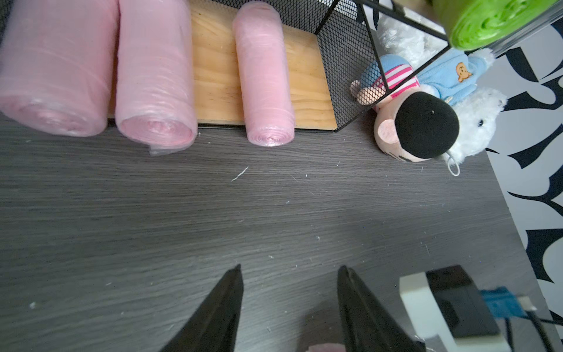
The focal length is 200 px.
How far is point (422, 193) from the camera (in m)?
0.348
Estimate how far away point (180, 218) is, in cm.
17.3
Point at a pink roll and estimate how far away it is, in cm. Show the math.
Location: (257, 25)
Edges: (240, 76), (288, 70)
Apparent size = sqrt((288 - 240)**2 + (76 - 70)**2) = 48 px
Actual size ~ 4.9 cm
Depth = focal length * actual size / apparent size = 200 * 4.9 / 48 = 20.4 cm
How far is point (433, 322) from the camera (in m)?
0.128
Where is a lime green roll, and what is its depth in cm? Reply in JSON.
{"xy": [476, 22], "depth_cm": 10.8}
